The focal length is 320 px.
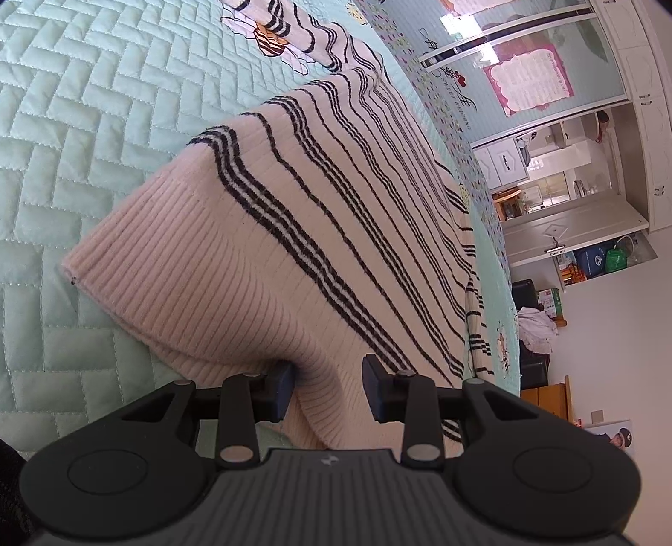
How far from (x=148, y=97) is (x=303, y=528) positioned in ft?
0.639

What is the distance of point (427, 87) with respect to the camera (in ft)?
3.429

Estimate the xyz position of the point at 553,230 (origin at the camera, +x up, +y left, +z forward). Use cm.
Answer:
(44.2, -214.8, 260.1)

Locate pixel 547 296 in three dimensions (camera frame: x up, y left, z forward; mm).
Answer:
(-170, -1695, 2145)

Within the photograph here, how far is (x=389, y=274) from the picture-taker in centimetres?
27.9

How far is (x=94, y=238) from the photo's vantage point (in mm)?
99

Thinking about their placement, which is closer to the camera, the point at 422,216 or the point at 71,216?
the point at 71,216

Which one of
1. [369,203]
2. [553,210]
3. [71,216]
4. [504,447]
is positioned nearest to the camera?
[504,447]

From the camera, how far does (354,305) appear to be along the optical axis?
0.727ft

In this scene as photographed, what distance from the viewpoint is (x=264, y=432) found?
0.144 metres

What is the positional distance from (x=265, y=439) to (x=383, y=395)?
8.0 cm

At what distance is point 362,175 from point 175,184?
197 mm

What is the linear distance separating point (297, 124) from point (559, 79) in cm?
251.3

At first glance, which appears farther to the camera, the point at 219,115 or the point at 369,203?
the point at 369,203

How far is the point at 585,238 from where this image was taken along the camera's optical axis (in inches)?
87.74

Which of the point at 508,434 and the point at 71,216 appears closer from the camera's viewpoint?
the point at 508,434

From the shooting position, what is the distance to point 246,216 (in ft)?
0.546

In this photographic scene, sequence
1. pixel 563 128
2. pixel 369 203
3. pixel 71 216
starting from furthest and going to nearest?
pixel 563 128 → pixel 369 203 → pixel 71 216

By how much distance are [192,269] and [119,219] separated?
4.0cm

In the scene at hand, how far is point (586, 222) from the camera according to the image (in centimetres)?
237.9

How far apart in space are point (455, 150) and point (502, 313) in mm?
537

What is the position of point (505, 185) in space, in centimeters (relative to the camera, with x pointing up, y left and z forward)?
(73.1, -139.3, 229.6)

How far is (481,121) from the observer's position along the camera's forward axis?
6.666ft
